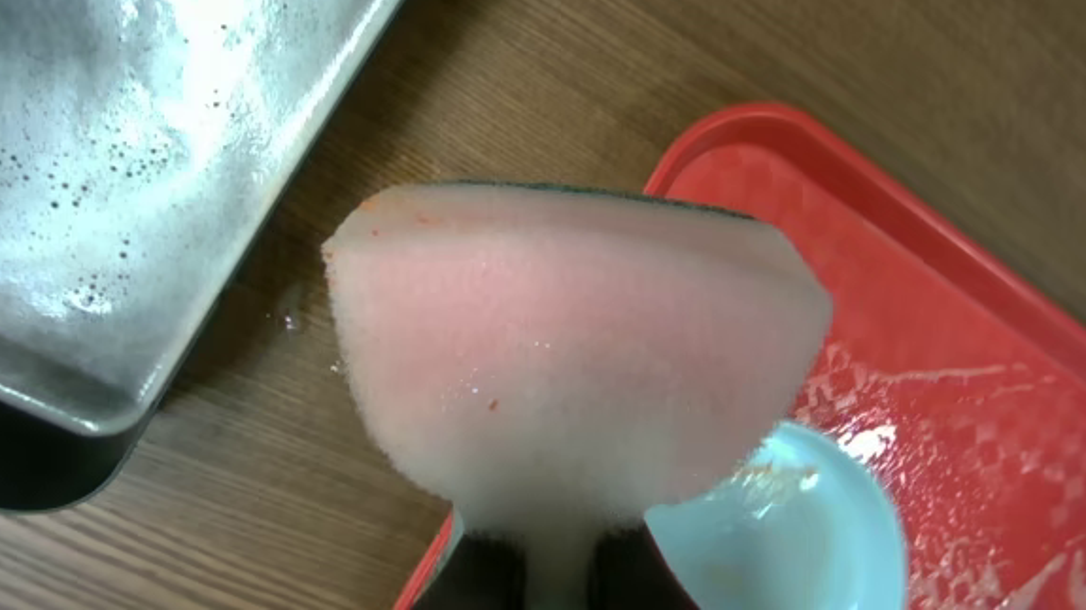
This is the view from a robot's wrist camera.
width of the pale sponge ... 54 millimeters.
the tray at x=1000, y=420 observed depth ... 299 millimeters.
